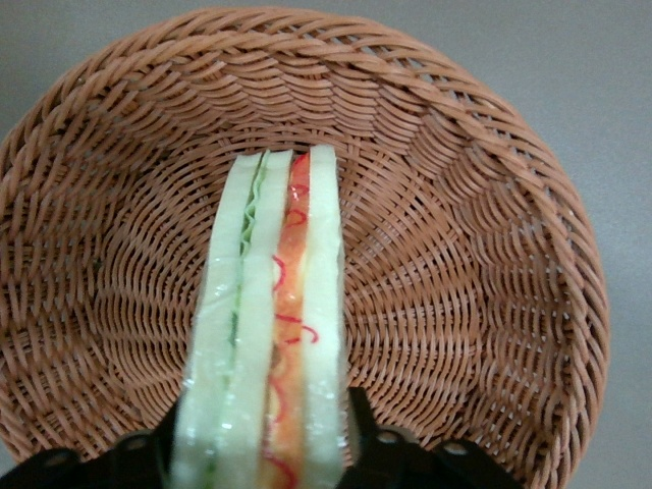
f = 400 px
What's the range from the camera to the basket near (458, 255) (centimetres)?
20.3 centimetres
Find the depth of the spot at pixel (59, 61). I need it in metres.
0.209 metres
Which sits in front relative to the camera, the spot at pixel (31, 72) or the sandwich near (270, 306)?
the sandwich near (270, 306)
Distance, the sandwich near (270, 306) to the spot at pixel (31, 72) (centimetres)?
19.8 centimetres
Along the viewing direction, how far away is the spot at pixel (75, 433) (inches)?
8.5 inches
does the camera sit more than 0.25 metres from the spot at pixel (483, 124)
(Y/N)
N
